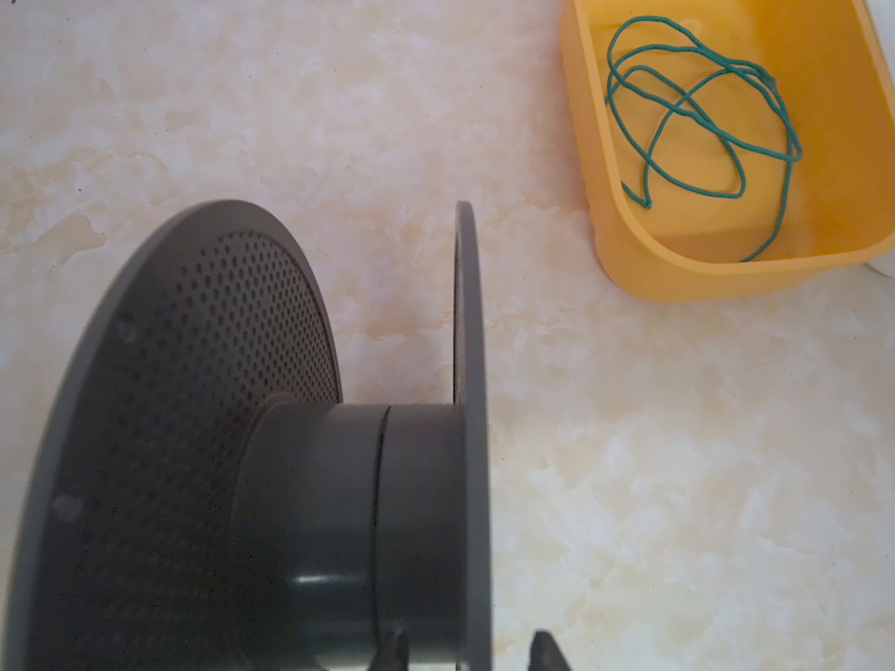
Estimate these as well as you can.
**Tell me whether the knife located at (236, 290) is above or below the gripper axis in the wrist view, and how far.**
Not visible

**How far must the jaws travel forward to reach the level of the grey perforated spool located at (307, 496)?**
1.0 in

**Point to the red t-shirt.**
No red t-shirt in this image

